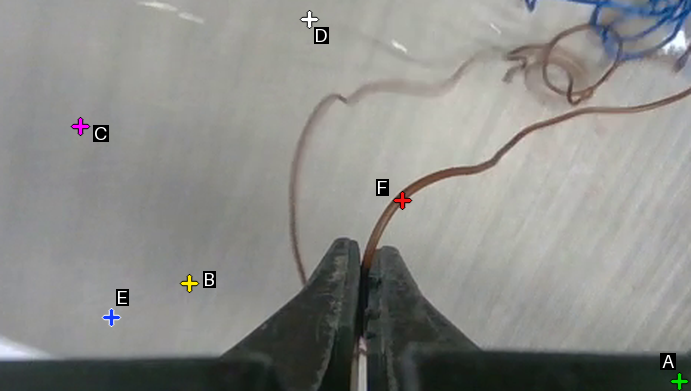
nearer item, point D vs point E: point D
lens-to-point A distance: 3 cm
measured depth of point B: 38 cm
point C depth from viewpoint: 35 cm
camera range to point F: 34 cm
